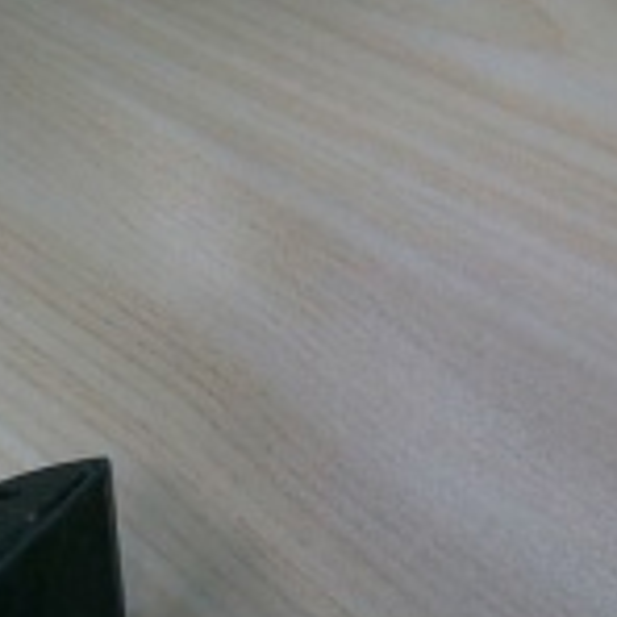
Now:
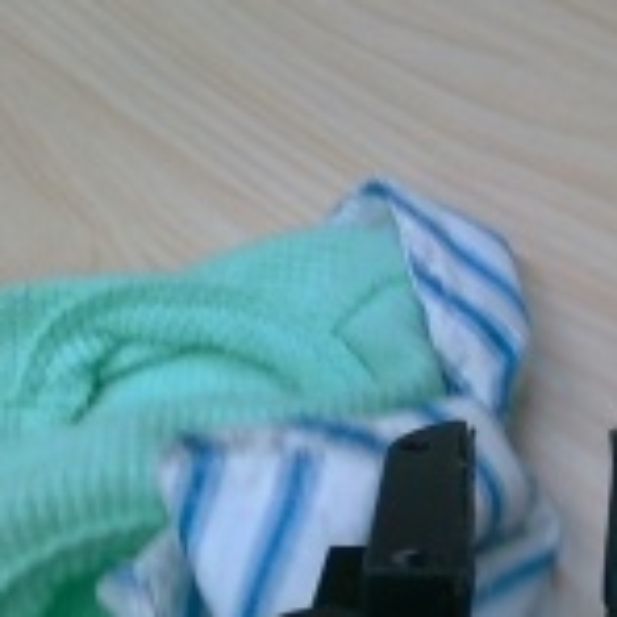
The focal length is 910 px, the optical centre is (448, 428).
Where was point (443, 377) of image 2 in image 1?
out of view
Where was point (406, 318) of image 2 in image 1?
out of view
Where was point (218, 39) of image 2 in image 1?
out of view
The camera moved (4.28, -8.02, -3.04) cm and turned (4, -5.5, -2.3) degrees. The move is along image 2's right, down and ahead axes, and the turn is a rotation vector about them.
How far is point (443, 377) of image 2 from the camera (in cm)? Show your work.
Same point in image 1: out of view, so can't triangulate
Depth by eye ≈ 18.6 cm
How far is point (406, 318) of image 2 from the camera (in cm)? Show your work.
Same point in image 1: out of view, so can't triangulate
Depth by eye ≈ 19.0 cm
